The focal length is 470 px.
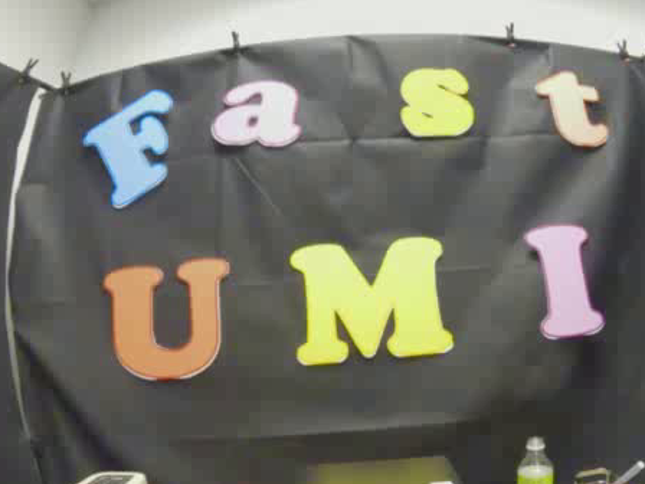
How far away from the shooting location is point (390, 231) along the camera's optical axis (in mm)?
1122

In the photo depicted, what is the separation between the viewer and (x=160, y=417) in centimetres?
97.6

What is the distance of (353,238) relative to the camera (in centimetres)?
112.1

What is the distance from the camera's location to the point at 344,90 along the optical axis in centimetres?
126.9

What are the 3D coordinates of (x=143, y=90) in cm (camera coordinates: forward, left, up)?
(134.5, 56.4, 57.4)

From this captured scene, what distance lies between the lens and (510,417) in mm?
904

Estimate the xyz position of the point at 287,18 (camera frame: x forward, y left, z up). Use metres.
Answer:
(1.433, 0.145, 0.886)

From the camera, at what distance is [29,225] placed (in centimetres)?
113.6

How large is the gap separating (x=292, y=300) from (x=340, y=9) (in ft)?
3.74

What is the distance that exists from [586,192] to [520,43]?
0.65m

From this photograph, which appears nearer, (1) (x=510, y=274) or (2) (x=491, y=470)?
(2) (x=491, y=470)

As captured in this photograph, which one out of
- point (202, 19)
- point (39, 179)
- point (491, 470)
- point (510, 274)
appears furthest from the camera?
point (202, 19)

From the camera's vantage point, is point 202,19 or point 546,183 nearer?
point 546,183

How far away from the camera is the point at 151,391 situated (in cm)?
100.2

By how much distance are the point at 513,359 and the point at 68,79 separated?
170.9cm

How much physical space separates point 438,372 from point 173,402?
61.0 cm

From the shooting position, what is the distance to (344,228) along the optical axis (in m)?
1.13
